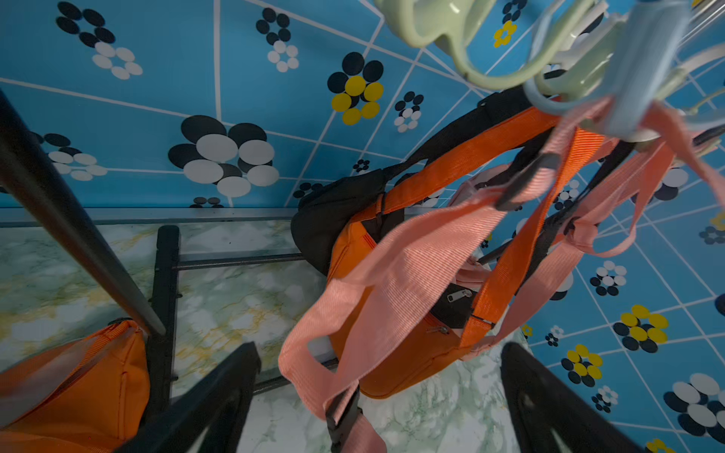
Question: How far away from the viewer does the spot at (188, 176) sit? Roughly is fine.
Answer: 42 centimeters

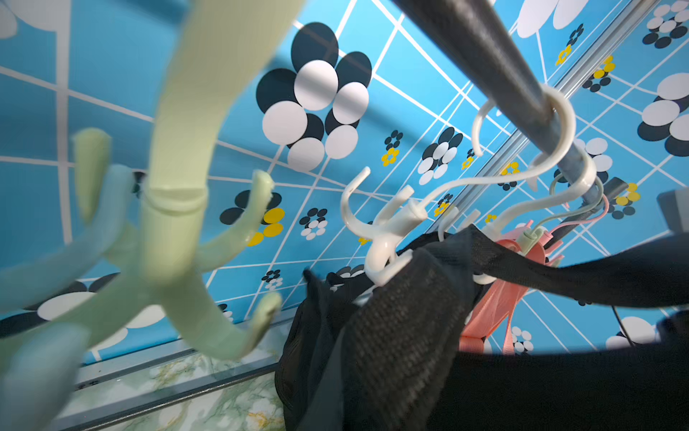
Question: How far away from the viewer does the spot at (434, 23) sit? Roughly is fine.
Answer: 7 centimeters

